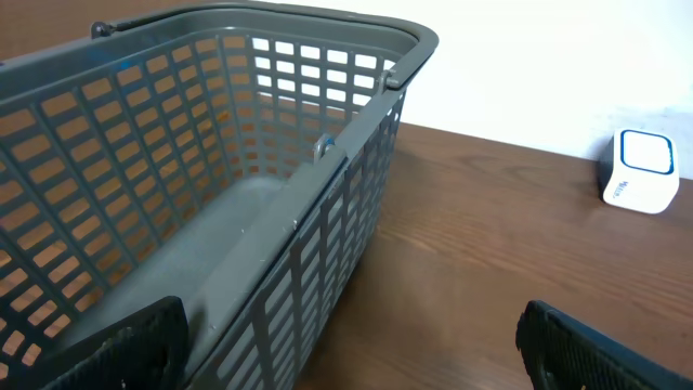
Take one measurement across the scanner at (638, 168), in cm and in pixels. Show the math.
Physical size ≈ 13.2 cm
Edges: (631, 209), (645, 131)
Apparent size = sqrt((645 - 631)^2 + (209 - 131)^2) = 79 px
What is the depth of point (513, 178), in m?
0.61
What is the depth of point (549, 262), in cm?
47.3
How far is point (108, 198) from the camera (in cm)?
34.9
